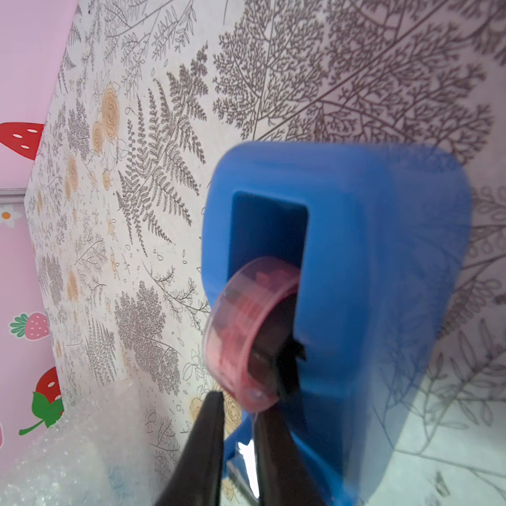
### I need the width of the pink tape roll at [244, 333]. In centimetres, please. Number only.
2.1

